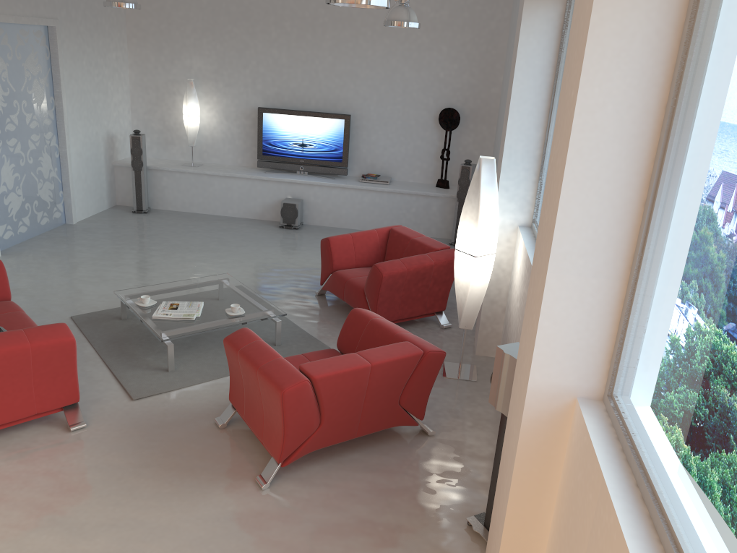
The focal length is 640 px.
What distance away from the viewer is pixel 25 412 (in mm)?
4036

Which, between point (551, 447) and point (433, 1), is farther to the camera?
point (433, 1)

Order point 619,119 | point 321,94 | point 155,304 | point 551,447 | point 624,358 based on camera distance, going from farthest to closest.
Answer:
point 321,94, point 155,304, point 551,447, point 624,358, point 619,119

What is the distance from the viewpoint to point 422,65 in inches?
355

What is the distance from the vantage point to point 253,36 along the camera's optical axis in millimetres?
9186

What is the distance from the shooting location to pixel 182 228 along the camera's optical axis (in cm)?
875

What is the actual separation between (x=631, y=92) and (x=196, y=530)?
2.95m

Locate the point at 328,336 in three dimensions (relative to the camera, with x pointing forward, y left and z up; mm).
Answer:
(5803, 363, -543)

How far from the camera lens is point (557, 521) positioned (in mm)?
2707

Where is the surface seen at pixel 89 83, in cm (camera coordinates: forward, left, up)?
(860, 375, 259)

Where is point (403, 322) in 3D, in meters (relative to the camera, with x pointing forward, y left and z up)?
(6.21, -0.34, -0.45)

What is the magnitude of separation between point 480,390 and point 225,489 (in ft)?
7.19

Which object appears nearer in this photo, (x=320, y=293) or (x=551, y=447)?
(x=551, y=447)

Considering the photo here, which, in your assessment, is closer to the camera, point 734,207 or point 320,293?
point 734,207

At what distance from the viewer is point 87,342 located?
5.37 metres

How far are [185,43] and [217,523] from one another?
25.5ft

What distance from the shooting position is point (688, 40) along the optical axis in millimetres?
2088

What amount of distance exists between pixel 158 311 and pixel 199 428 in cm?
134

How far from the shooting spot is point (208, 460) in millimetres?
3983

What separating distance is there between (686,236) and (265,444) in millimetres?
2766

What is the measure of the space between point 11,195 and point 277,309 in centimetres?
403

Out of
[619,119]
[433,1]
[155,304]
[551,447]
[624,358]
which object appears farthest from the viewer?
[433,1]

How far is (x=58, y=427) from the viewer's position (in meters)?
4.21
